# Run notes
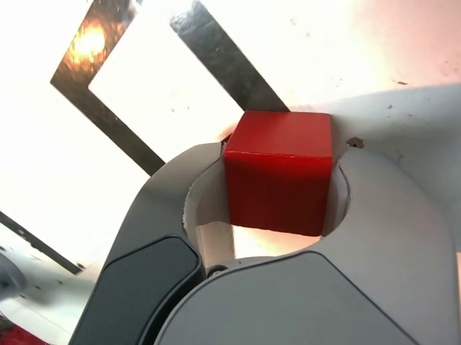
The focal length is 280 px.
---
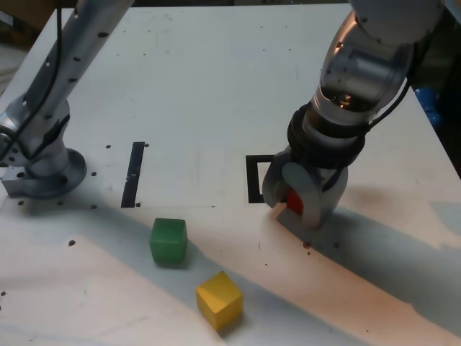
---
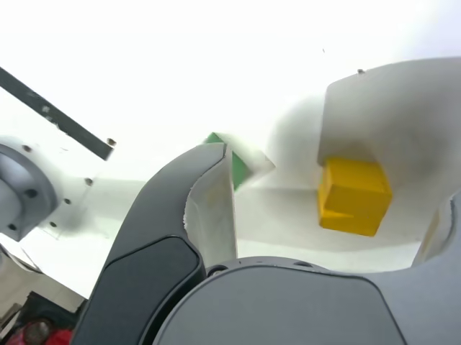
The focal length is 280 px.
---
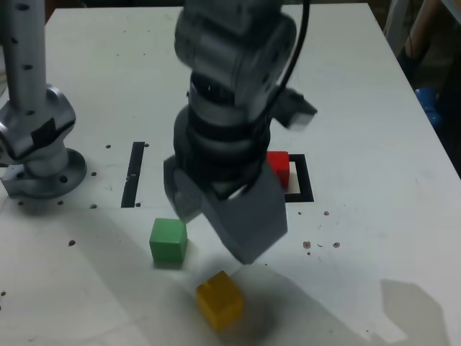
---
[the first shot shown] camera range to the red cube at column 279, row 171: 10.2 cm
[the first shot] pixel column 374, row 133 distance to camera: 12.7 cm
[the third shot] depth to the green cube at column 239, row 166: 23.9 cm
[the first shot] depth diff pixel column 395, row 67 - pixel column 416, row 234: 4.5 cm
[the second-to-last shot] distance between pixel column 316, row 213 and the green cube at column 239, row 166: 8.1 cm
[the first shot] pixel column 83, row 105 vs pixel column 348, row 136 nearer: pixel column 348, row 136
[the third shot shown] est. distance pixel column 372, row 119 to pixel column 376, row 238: 11.6 cm
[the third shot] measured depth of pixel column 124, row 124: 24.3 cm
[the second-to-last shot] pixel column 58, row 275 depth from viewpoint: 42.1 cm
